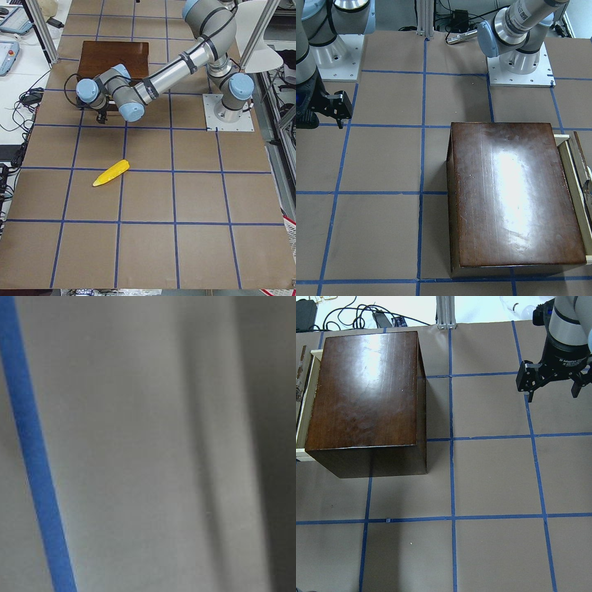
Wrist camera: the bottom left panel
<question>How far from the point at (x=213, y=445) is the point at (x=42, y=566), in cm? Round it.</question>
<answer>10 cm</answer>
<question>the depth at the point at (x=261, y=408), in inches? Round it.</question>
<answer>11 in</answer>
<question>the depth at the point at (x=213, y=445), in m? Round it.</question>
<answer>0.26 m</answer>
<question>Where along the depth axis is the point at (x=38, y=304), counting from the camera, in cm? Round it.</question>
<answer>23 cm</answer>
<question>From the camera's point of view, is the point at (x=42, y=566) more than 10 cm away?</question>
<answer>yep</answer>
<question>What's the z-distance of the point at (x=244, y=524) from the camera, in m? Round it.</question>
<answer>0.28 m</answer>
